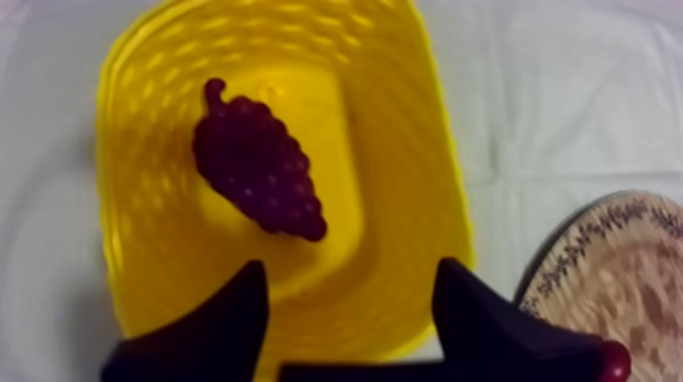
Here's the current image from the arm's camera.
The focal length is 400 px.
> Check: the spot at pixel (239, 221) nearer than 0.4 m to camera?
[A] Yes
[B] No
[A] Yes
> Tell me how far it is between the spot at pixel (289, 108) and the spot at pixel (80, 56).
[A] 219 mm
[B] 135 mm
[A] 219 mm
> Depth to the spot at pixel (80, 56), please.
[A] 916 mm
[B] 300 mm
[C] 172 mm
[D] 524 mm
[B] 300 mm
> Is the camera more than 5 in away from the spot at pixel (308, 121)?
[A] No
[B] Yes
[B] Yes
